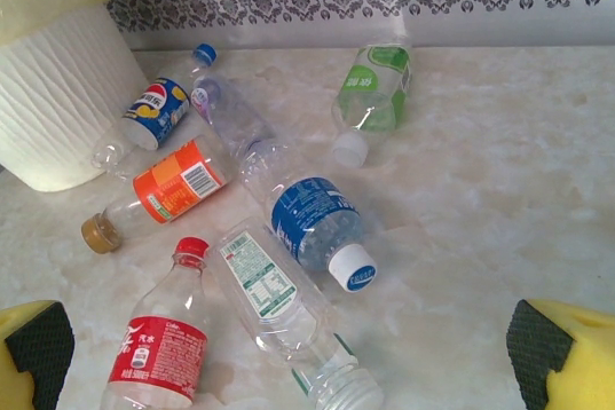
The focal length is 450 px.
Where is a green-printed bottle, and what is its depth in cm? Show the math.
Pixel: (371, 99)
Endpoints: (341, 89), (400, 118)
Apparent span = √((400 − 341)² + (118 − 89)²) = 66 px
Real span ≈ 6.5 cm
Distance = focal length × real span ÷ apparent span = 450 × 6.5 ÷ 66 = 44.3 cm
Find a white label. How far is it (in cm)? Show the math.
Pixel: (269, 291)
Endpoints: (242, 288), (274, 263)
Apparent span = √((274 − 242)² + (288 − 263)²) = 41 px
Real span ≈ 2.8 cm
Distance = focal length × real span ÷ apparent span = 450 × 2.8 ÷ 41 = 30.7 cm
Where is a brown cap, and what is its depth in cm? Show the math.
Pixel: (101, 238)
Endpoints: (89, 219), (110, 250)
Apparent span = √((110 − 89)² + (250 − 219)²) = 37 px
Real span ≈ 3.9 cm
Distance = focal length × real span ÷ apparent span = 450 × 3.9 ÷ 37 = 47.4 cm
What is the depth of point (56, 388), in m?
0.089
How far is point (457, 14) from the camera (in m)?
0.514
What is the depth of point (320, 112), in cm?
52.5
